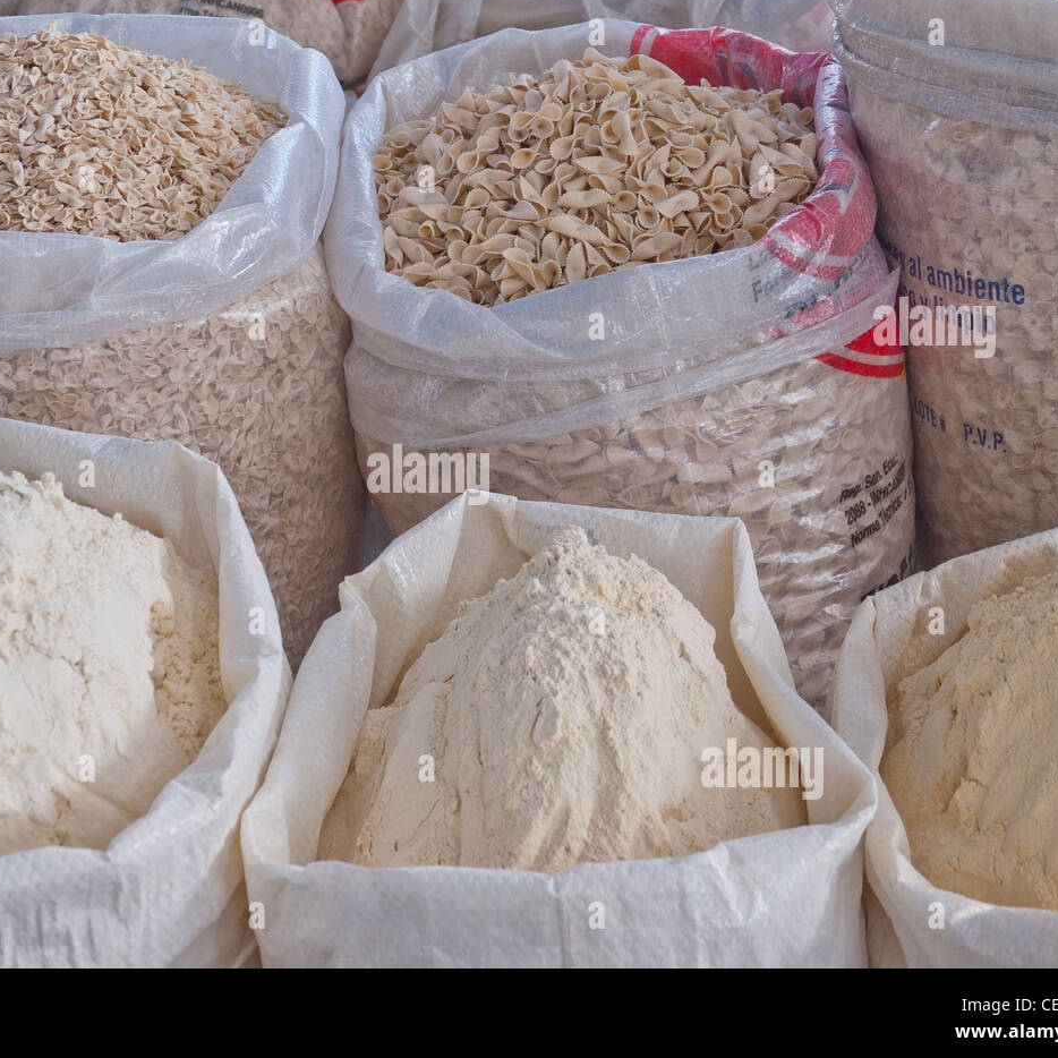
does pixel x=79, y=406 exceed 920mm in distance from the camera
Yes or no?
yes
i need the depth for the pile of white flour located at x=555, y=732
Depth: 172.0cm.
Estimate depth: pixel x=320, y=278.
Pixel x=320, y=278 sits about 219.7cm away.
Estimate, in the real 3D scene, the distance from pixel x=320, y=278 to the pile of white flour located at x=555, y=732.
Approximately 65.3cm.
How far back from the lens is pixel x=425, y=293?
Maybe 210.5cm.
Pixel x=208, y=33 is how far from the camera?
About 247.7cm.
